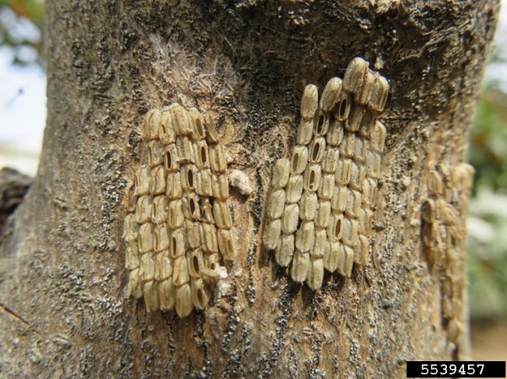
Give me the width of the hatched egg mass seen at column 330, row 178, please. In centimeters, please. Round it. Reply in plain English.
Answer: About 1 cm.
From the camera, how far is the dried egg casing seen at column 379, row 93, in centimeters? Round it. Reply in plain English.
Answer: Estimated at 7 cm.
Give me the depth of the hatched egg mass seen at column 330, row 178. In centimeters, please. Round it. Reply in plain English.
Answer: 7 cm.
